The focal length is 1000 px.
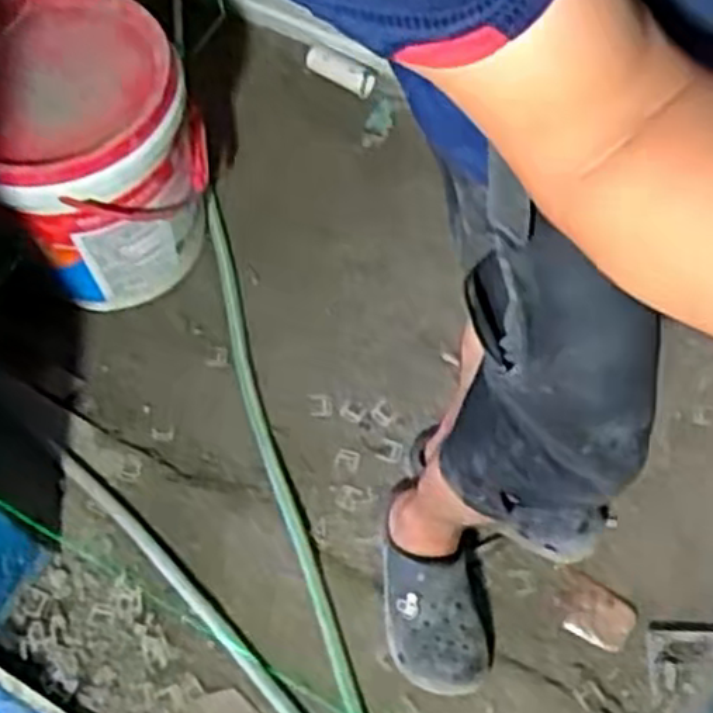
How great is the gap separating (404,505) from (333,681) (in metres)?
0.23

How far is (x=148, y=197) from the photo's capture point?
1301 mm

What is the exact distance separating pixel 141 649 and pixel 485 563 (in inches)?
17.60

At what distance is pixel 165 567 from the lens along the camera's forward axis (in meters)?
1.31

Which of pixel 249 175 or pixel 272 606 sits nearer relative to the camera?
pixel 272 606

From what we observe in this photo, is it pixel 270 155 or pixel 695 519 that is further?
pixel 270 155

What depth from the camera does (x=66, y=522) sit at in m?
1.34

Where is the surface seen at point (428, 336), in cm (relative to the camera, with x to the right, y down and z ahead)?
(10.5, -2.9, 146.6)

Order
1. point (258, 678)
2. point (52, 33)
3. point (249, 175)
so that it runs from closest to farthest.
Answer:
point (258, 678), point (52, 33), point (249, 175)

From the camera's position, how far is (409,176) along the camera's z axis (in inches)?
62.55

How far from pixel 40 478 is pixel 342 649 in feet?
1.66

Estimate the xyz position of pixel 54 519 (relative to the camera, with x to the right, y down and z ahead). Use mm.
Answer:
(-424, 229, 1396)

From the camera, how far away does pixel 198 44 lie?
1.73m

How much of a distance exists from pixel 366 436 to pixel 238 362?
22.5 centimetres

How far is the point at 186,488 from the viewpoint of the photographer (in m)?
1.35

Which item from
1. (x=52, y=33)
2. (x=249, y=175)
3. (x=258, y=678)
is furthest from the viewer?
(x=249, y=175)

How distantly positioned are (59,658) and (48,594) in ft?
0.30

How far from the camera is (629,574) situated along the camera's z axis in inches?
49.85

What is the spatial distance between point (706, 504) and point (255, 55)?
1.04m

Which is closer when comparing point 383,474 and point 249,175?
point 383,474

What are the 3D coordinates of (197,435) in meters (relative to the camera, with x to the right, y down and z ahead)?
(-0.223, 0.111, 1.402)

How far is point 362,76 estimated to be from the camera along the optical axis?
166.7cm

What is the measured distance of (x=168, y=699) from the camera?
1180 mm
